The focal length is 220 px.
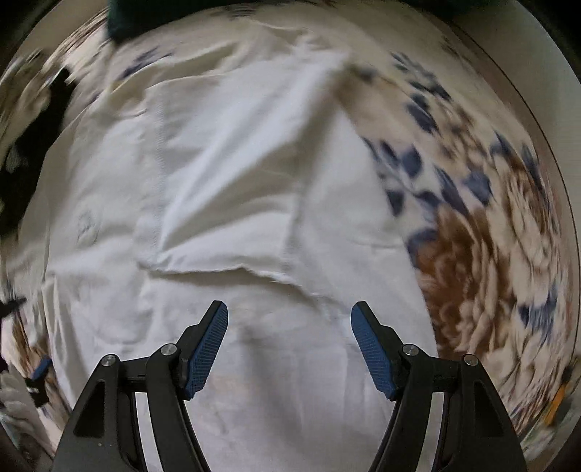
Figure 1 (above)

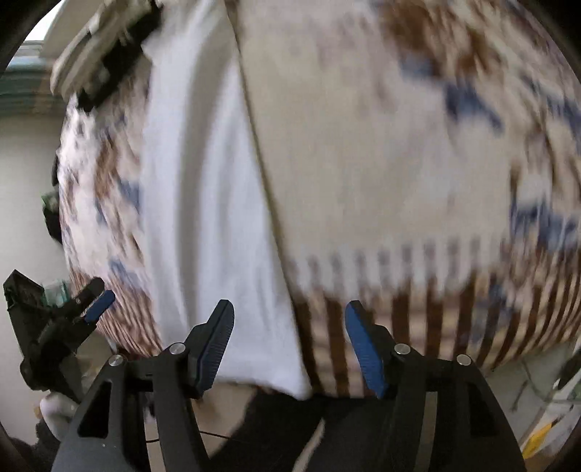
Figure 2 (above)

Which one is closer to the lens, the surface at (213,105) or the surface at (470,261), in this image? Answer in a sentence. The surface at (470,261) is nearer the lens.
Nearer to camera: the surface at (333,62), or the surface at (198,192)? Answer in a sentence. It looks like the surface at (333,62) is nearer.
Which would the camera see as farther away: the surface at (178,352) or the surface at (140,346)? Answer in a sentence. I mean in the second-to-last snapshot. The surface at (140,346) is more distant.
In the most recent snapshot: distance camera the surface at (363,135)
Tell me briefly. Looks like 19.0 cm.
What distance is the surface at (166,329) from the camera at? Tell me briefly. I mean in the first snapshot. 15.6 cm or so.
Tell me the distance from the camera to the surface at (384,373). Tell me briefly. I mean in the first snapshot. Close to 7.0 cm.
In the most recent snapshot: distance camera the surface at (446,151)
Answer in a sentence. It's roughly 16.1 cm from the lens.
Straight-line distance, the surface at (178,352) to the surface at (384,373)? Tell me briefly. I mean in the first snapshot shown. About 8.0 cm, straight-line.
